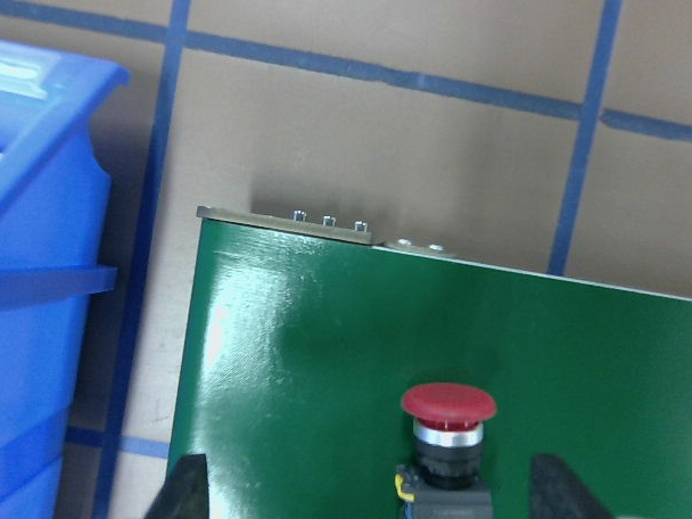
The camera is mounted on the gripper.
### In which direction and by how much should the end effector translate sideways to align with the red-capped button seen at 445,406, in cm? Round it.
right: 4

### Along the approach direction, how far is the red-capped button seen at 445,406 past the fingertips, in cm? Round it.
9

